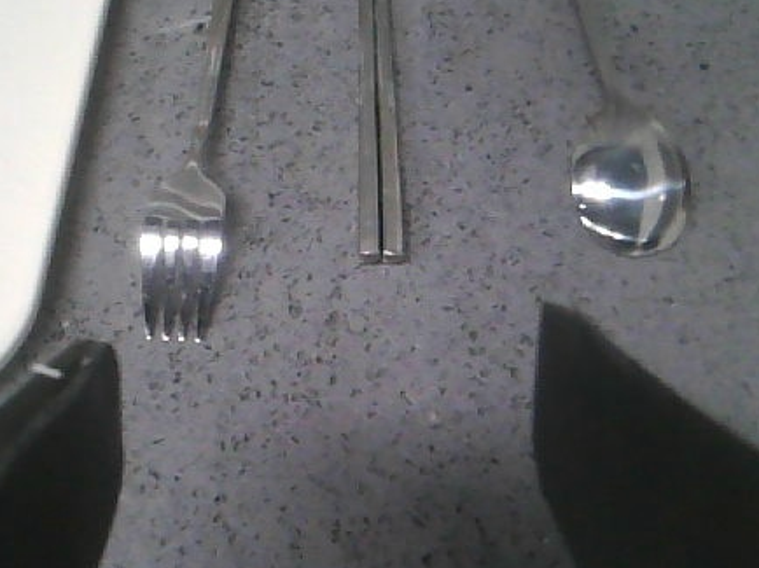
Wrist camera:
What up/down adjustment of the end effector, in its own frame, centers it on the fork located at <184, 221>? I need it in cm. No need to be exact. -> You'd move 4 cm down.
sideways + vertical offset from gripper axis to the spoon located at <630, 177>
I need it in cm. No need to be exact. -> Go 10 cm right and 3 cm down.
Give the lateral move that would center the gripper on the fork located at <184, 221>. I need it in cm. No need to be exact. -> For the fork located at <184, 221>: 4 cm left.
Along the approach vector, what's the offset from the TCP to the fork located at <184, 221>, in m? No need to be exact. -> Roughly 0.14 m.
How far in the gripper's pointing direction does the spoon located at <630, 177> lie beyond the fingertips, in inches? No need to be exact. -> Still 6 in.
